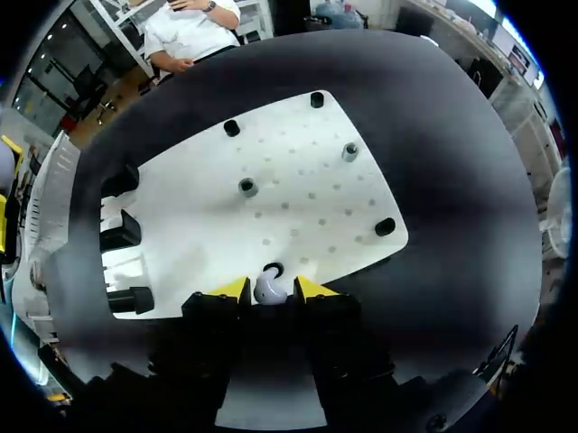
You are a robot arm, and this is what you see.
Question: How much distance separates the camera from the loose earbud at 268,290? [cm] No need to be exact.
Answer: 9

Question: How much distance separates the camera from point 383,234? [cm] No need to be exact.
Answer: 12

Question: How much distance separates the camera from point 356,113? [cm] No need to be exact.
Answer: 15

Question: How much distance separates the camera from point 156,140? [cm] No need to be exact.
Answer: 18

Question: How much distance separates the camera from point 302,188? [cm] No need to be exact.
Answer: 14

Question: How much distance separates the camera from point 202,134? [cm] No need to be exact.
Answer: 16

